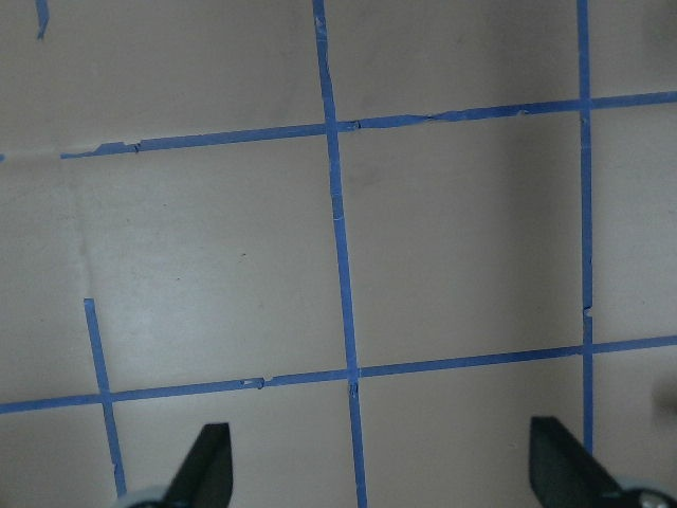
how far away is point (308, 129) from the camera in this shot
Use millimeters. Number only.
455
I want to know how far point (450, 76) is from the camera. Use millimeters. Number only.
451
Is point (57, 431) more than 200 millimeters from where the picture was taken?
yes
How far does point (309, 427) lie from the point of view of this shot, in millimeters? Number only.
501
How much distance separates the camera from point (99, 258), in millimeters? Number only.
468
